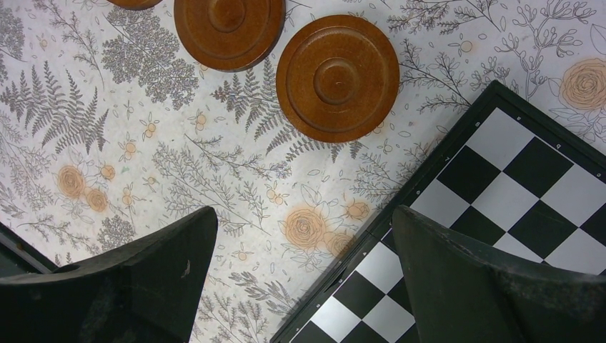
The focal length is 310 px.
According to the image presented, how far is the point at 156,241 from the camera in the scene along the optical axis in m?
0.097

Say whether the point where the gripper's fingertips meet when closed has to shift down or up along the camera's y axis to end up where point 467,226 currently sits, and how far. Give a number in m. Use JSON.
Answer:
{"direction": "down", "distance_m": 0.024}

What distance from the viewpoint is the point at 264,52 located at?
28.4 centimetres

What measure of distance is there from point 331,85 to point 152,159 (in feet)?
0.691

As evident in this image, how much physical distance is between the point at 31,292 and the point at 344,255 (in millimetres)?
275

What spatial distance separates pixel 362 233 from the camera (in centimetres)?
27.8

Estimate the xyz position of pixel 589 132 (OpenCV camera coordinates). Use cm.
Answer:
(22.7, -3.4, 24.5)

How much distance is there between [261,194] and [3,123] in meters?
0.343

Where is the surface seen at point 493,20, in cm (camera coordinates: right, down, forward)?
(15.2, -12.6, 24.8)

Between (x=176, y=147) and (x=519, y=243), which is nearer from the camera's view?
(x=519, y=243)

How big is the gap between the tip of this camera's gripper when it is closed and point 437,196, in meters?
0.155

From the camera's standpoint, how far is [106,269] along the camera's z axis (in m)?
0.073

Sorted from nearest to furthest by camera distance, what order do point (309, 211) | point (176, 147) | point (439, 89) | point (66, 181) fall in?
point (439, 89), point (309, 211), point (176, 147), point (66, 181)

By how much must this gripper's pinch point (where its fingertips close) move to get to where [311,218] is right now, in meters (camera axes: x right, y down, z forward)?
(0.007, 0.025, 0.158)

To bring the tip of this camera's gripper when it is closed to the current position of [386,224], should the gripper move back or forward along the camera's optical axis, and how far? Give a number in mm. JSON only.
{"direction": "forward", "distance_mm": 122}

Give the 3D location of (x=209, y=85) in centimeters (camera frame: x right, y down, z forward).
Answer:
(-9.8, -9.0, 31.1)

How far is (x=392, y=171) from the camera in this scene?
28.3 cm

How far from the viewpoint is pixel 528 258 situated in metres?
0.248

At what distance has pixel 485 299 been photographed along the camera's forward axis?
0.072 metres

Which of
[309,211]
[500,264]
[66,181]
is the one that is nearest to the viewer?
[500,264]

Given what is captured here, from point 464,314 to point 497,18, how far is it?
25.9 centimetres

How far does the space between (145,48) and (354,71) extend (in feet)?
0.723

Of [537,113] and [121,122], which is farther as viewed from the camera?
[121,122]

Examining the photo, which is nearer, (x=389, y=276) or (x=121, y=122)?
(x=389, y=276)

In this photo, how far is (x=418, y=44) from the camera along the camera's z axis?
10.35 inches

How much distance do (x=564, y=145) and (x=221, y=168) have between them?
29.8cm

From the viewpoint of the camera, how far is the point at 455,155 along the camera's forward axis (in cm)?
25.0
